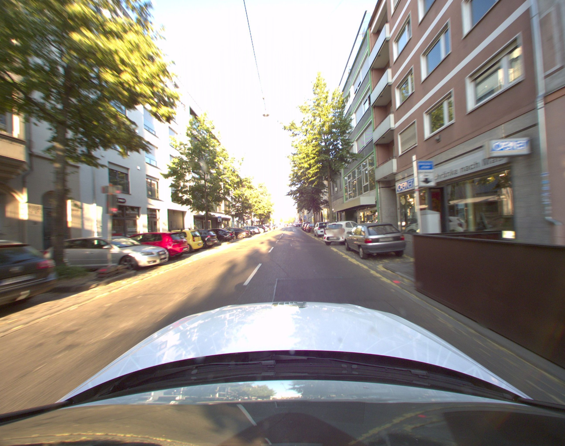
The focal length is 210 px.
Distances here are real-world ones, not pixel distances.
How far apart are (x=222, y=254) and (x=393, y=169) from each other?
463 inches

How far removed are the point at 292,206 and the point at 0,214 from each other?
2494cm

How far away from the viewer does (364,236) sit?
324 inches

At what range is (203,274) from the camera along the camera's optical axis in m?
7.12

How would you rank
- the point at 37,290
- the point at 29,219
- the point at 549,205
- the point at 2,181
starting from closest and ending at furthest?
the point at 37,290, the point at 549,205, the point at 2,181, the point at 29,219

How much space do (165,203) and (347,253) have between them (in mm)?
18757

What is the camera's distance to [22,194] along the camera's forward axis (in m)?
9.77

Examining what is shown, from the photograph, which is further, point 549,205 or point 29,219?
point 29,219

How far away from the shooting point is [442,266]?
3.69 meters

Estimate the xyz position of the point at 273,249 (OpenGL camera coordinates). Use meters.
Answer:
(-0.83, -1.67, -13.10)

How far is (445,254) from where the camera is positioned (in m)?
3.60

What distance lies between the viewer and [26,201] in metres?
9.92

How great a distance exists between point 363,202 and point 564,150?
11123 millimetres

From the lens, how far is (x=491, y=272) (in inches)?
110

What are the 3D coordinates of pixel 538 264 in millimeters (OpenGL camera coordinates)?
(2712, -449, -2279)

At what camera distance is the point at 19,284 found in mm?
4280

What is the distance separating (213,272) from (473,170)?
32.6 ft

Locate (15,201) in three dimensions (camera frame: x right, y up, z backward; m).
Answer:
(-12.35, 0.90, -9.64)

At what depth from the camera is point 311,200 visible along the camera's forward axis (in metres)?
32.4

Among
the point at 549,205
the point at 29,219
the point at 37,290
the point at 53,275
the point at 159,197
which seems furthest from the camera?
the point at 159,197

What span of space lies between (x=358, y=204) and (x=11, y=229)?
1958cm

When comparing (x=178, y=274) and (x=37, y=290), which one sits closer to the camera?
(x=37, y=290)

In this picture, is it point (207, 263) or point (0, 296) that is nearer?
point (0, 296)
